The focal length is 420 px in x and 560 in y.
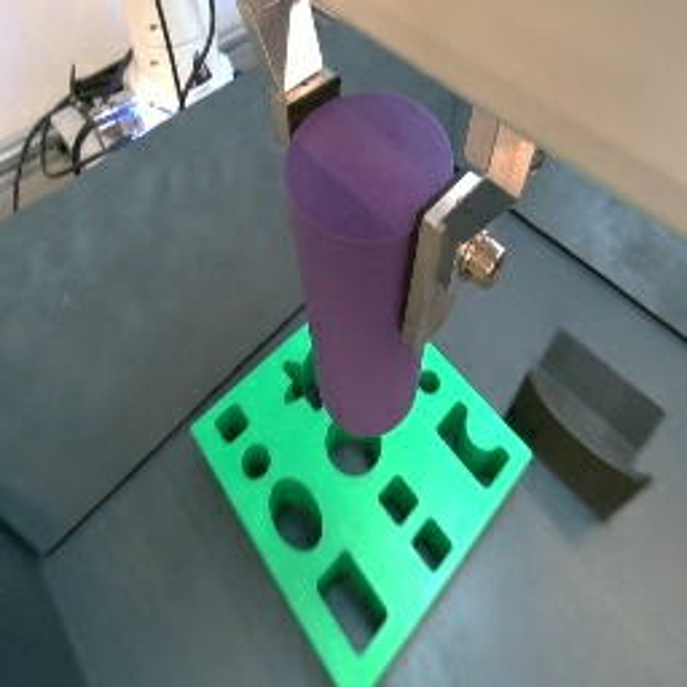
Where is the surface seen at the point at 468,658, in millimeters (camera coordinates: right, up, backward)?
(113, -200, -355)

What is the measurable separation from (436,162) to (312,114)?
0.132ft

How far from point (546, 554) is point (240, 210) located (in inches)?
16.09

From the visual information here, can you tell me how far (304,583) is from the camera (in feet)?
1.100

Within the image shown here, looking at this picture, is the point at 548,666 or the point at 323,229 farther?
the point at 548,666

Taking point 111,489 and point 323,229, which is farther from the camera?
point 111,489

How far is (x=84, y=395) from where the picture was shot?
388mm

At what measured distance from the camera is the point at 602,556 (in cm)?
39.4

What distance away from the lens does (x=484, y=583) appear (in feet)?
1.256

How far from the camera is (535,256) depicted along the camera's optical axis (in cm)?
57.5

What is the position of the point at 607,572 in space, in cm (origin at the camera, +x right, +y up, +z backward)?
(25.4, -15.9, -38.8)

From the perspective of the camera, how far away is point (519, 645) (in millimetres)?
360

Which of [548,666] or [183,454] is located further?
[183,454]

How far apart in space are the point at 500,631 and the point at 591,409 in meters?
0.215

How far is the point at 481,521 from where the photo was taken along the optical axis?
14.14 inches

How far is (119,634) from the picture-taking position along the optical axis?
1.186ft

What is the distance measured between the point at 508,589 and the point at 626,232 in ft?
1.445
